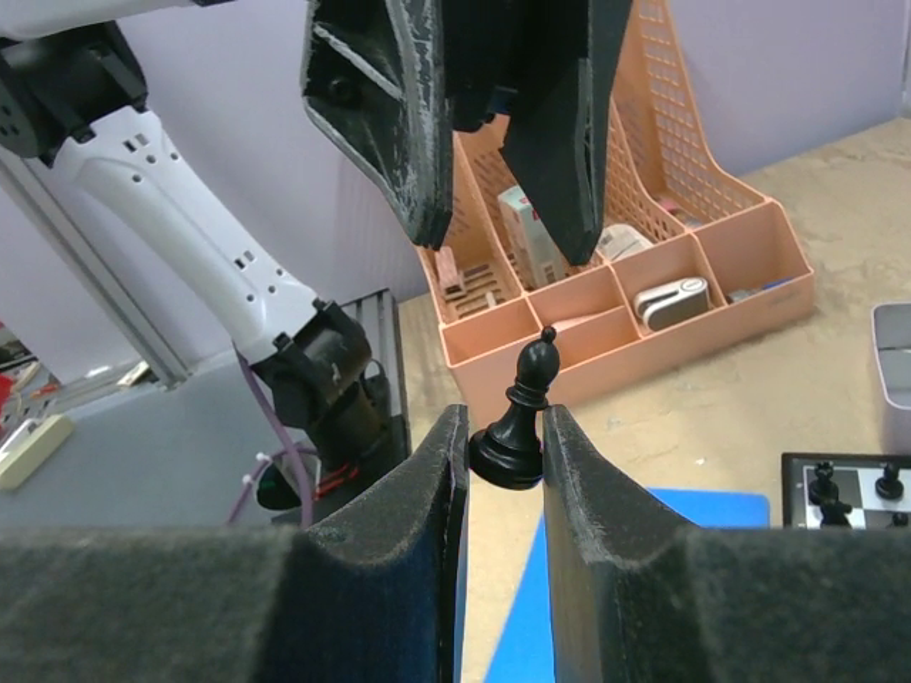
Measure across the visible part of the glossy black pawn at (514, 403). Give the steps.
Real size ≈ 3.1 cm
Opposite edges: (501, 487), (523, 351)
Apparent size = √((523 − 501)² + (487 − 351)²) = 138 px
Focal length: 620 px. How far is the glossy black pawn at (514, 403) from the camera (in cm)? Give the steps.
Depth = focal length × real size ÷ apparent size = 620 × 3.1 ÷ 138 = 13.9 cm
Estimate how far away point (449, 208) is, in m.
0.137
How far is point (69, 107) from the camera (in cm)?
39.5
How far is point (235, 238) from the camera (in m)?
0.465
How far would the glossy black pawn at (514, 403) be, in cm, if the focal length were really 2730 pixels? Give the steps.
Depth = focal length × real size ÷ apparent size = 2730 × 3.1 ÷ 138 = 61.3 cm
